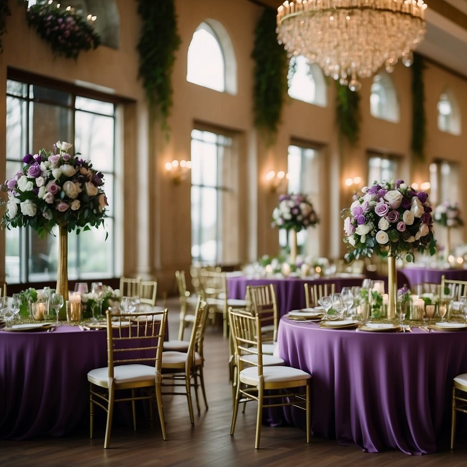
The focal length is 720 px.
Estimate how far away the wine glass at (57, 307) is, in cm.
563.7
